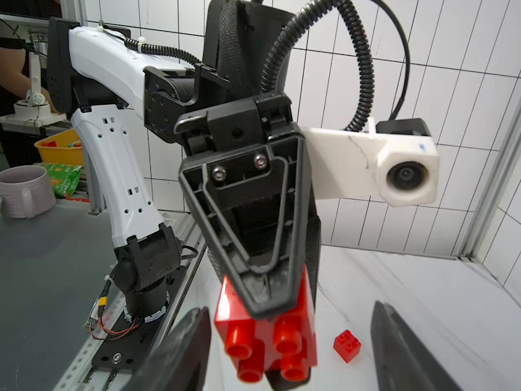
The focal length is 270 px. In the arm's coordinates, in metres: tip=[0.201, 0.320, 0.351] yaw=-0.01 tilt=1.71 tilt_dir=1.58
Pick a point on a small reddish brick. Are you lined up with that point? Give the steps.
Small reddish brick: pixel (347, 346)
Spot straight below the gripper: (290, 321)
Gap right in the picture ≈ 0.149 m
Gap up in the picture ≈ 0.270 m, after correcting for the viewing angle (in raw pixels, the point is below the landing spot)
Picture right, in the arm's axes = (cos(yaw), sin(yaw)) = (cos(-0.01), sin(-0.01)) = (1.000, -0.010)
Picture up, in the arm's axes = (-sin(yaw), cos(yaw)) = (0.010, 1.000)
Move = gap right × picture right + gap up × picture up = 0.149 × (1.000, -0.010) + 0.270 × (0.010, 1.000) = (0.152, 0.269) m
New position = tip + move = (0.201, 0.320) + (0.152, 0.269) = (0.353, 0.589) m
Distance to move = √(0.152² + 0.269²) = 0.309 m
Lined up (within 0.02 m)? 0.309 ≥ 0.02, so no
